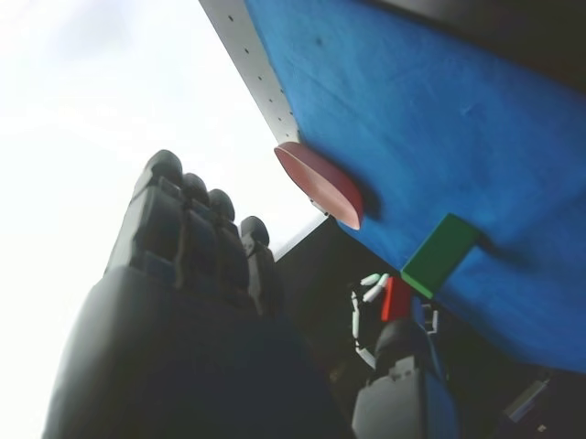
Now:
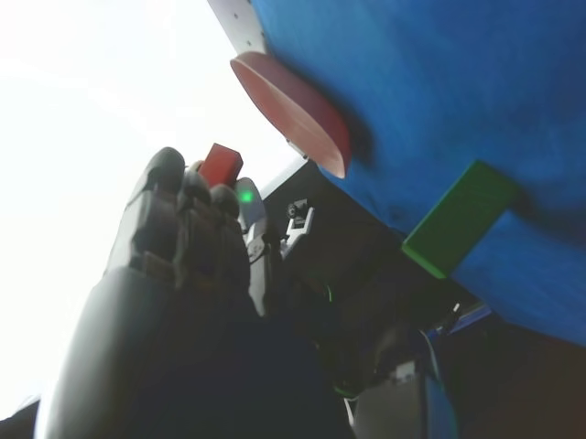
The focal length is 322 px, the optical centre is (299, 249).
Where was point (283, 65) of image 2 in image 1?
[312, 150]
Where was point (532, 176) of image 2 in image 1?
[483, 223]
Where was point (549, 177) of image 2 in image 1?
[491, 223]
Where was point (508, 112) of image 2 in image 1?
[457, 184]
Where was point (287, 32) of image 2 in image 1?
[317, 131]
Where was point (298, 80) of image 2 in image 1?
[323, 161]
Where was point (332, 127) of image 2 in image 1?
[350, 193]
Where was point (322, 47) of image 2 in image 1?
[342, 142]
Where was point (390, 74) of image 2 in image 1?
[387, 161]
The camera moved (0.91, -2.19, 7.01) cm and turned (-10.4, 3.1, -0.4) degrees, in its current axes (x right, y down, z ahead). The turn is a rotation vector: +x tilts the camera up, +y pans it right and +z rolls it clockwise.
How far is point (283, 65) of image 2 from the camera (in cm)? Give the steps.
Match in image 1: (312, 150)
Lens distortion: too large to triangulate
Depth ≈ 22.1 cm
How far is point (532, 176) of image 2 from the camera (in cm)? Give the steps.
Match in image 1: (483, 223)
Lens distortion: too large to triangulate
Depth ≈ 12.9 cm
